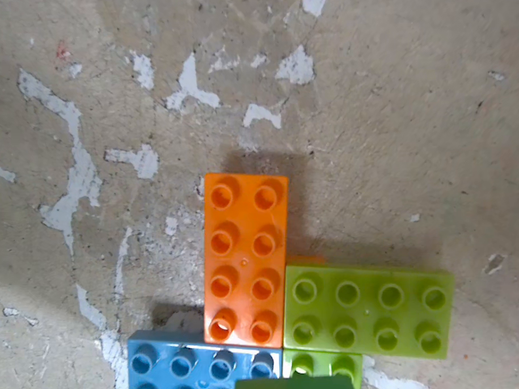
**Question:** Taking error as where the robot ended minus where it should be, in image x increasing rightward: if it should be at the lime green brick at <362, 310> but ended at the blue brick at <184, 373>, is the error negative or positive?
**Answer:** Negative.

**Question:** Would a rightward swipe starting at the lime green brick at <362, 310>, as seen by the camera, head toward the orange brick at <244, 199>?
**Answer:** No.

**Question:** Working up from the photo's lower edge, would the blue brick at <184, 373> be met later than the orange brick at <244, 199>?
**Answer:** No.

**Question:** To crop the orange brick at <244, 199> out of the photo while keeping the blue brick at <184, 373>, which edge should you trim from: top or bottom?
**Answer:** Top.

